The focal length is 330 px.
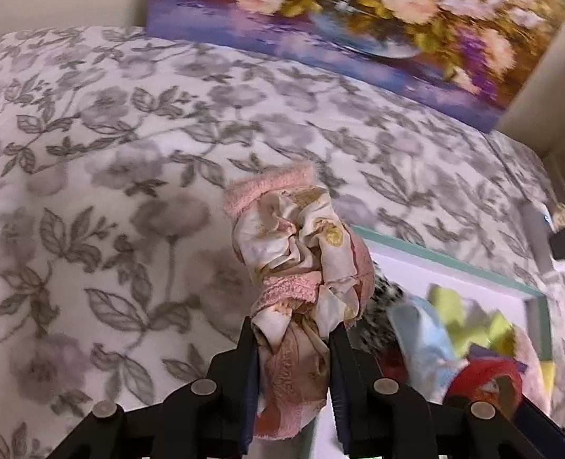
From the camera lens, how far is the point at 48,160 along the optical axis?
26.7 centimetres

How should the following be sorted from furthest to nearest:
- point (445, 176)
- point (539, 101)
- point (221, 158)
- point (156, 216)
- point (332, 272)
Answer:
point (539, 101), point (445, 176), point (221, 158), point (156, 216), point (332, 272)

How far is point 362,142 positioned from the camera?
35.7cm

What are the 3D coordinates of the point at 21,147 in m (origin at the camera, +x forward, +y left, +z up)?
(0.265, 0.291, 0.095)

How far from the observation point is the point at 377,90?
0.442 m

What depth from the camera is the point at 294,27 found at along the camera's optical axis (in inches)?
15.21

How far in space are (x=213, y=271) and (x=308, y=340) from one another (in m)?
0.169

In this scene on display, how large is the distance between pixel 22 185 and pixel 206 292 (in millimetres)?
219

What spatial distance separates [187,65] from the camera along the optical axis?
374mm

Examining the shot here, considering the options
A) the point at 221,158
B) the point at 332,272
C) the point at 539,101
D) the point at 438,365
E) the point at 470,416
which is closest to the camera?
the point at 470,416

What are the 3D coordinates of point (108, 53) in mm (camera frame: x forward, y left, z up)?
(360, 246, 251)

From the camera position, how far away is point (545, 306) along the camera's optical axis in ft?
0.976

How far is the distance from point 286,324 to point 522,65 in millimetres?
547

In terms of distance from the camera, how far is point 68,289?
219 millimetres

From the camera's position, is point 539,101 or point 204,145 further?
point 539,101

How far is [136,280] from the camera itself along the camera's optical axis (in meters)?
0.239

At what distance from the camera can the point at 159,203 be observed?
275 mm

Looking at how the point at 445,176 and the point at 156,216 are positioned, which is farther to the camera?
the point at 445,176

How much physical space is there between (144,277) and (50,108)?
0.259 m

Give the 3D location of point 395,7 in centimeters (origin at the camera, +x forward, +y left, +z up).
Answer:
(34.3, -14.9, 30.3)

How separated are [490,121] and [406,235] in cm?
33.4

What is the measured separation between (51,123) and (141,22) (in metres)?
0.258

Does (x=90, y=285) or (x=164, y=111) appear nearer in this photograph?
(x=90, y=285)
